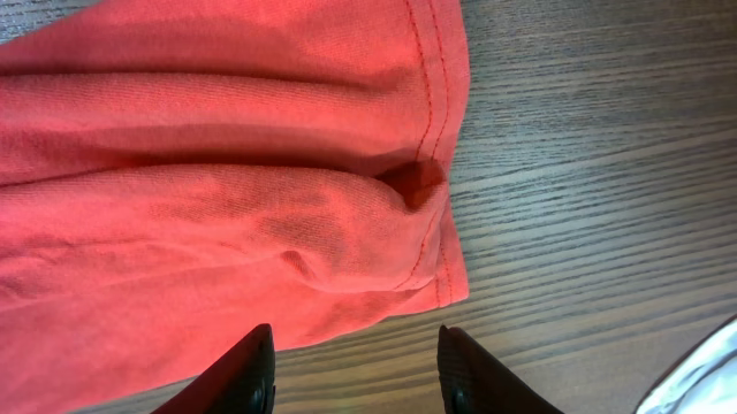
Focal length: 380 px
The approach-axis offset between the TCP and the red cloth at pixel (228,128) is 48 millimeters.
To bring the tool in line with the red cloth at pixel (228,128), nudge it left.
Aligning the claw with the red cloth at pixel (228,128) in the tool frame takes 44 millimeters left and 44 millimeters up.
